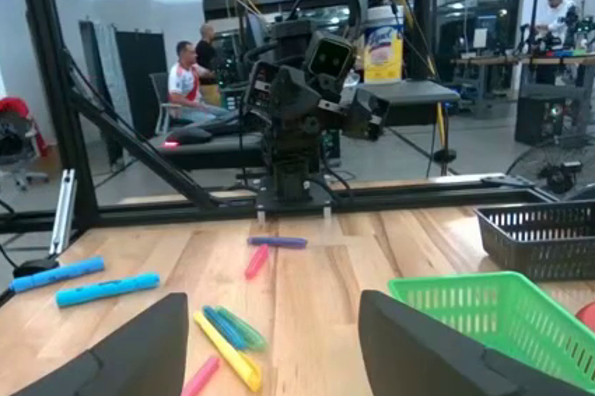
Question: Align with the pink marker at [199, 381]: left or right?
Answer: Left.

Question: The yellow marker at [240, 361] is the target. How far do I shift sideways and vertically to align? Roughly is fine. Spell it out.
Answer: Left one centimetre and down eighteen centimetres.

Question: What's the forward offset of the yellow marker at [240, 361] from the fingertips along the tool axis? Roughly is fine. Spell it out.
Answer: Twenty-three centimetres.

